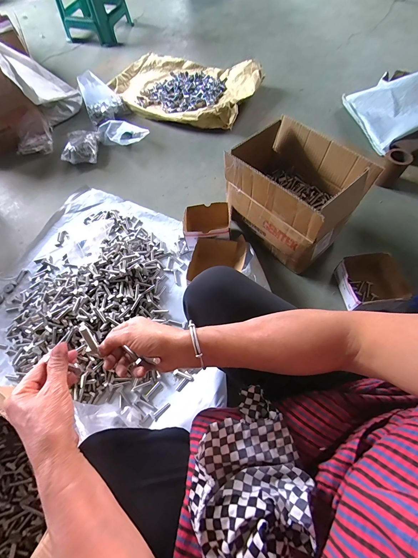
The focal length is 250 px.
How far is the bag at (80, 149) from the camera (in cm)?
108.5
